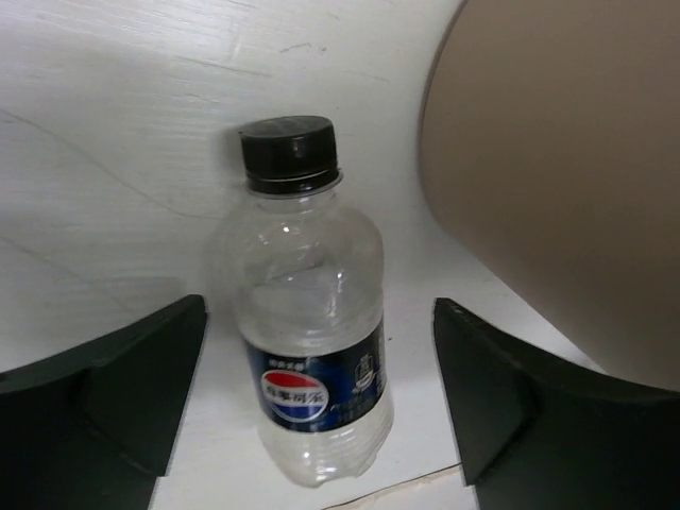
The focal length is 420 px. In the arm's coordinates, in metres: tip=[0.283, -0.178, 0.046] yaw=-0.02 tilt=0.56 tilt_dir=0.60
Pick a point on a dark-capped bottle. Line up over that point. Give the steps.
Dark-capped bottle: pixel (313, 319)
Where the gripper would land: (316, 306)
Gap right in the image ≈ -0.007 m
Gap up in the image ≈ 0.009 m (measured parallel to the ground, though from here the point appears below the landing spot)
Image right, in the arm's axes = (cos(yaw), sin(yaw)) = (cos(-0.02), sin(-0.02)) = (1.000, -0.020)
Image up, in the arm's axes = (-sin(yaw), cos(yaw)) = (0.020, 1.000)
Move = gap right × image right + gap up × image up = -0.007 × (1.000, -0.020) + 0.009 × (0.020, 1.000) = (-0.007, 0.009) m
Target = tip + move = (0.283, -0.178) + (-0.007, 0.009) = (0.276, -0.169) m
Distance to move = √((-0.007)² + 0.009²) = 0.011 m
Lined up to begin with (within 0.02 m)? 0.011 < 0.02, so yes
